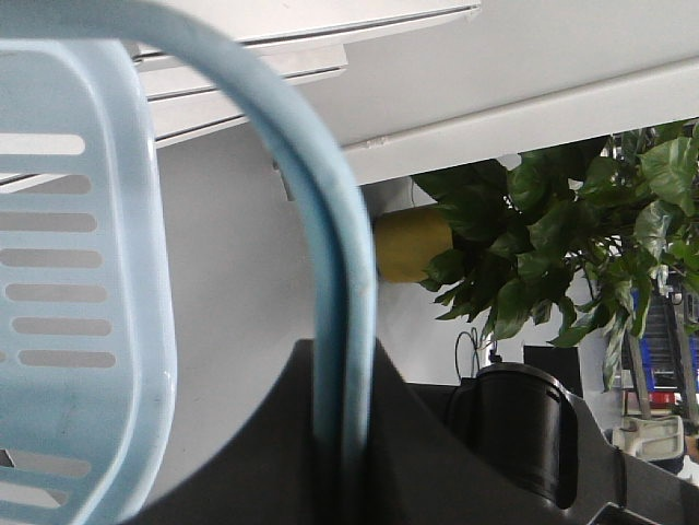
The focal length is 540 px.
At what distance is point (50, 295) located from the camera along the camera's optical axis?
24.8cm

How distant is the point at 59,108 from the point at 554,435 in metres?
0.35

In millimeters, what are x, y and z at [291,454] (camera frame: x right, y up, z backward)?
(-6, -29, -72)

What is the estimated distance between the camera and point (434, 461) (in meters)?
0.07

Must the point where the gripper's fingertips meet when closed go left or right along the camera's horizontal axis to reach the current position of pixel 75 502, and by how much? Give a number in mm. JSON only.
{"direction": "left", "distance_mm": 109}

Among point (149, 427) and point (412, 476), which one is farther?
point (149, 427)

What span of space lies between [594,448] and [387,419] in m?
0.37

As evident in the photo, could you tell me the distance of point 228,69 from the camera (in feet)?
0.24

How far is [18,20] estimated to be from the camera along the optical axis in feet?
0.26

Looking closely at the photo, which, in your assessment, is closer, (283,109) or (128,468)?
(283,109)

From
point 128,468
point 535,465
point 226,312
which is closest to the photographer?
point 128,468

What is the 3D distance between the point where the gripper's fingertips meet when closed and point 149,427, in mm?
163

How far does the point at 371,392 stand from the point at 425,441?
0.01m

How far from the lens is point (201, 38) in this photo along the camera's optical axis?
0.246 ft

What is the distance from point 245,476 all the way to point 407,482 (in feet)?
0.07

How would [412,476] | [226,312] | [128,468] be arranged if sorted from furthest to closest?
[226,312]
[128,468]
[412,476]

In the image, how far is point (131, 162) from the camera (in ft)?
0.78

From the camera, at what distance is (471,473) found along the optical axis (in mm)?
67

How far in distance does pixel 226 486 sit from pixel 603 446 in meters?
0.40

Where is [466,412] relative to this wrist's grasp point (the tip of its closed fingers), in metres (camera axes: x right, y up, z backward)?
(0.092, -0.094, -0.262)

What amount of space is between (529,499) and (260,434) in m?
0.04

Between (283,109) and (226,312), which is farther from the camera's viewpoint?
(226,312)

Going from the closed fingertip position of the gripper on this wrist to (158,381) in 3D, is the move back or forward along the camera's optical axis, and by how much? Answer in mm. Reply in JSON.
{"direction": "forward", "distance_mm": 132}

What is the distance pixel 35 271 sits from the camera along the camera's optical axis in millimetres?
247

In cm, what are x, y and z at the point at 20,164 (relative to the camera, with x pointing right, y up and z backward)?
(-14.2, 3.3, -24.1)

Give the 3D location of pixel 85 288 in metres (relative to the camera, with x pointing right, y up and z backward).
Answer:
(-0.115, -0.023, -0.247)

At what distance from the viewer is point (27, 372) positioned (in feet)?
0.83
